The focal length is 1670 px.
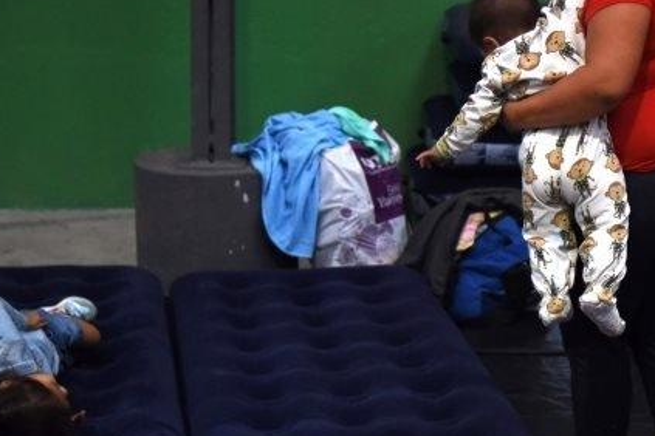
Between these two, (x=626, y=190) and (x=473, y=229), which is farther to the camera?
(x=473, y=229)

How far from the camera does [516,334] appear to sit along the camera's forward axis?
4904 millimetres

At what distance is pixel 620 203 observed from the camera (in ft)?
11.1

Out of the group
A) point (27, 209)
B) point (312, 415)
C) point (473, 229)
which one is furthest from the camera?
point (27, 209)

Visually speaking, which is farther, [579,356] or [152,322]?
[152,322]

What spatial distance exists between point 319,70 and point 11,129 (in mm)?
1166

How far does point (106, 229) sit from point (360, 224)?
1.25 metres

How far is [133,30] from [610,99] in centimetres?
314

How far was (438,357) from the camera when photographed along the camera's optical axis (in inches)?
164

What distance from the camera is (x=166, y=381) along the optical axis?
4.06 metres

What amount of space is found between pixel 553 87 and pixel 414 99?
2855 mm

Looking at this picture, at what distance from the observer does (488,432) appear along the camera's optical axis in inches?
147

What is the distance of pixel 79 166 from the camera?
6259 mm

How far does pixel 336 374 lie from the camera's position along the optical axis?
412cm

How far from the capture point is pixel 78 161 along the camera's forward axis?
6254 mm

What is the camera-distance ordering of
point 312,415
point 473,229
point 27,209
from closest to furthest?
1. point 312,415
2. point 473,229
3. point 27,209

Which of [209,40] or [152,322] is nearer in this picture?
[152,322]

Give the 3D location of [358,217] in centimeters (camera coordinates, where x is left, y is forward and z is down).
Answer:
(-10, 524, 0)

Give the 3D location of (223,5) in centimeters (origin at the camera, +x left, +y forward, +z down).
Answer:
(33, 527, -67)

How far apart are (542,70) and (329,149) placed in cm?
189

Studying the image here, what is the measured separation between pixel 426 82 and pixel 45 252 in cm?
154

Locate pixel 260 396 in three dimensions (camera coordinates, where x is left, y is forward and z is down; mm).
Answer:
(160, 4027, 430)

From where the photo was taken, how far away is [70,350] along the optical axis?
166 inches
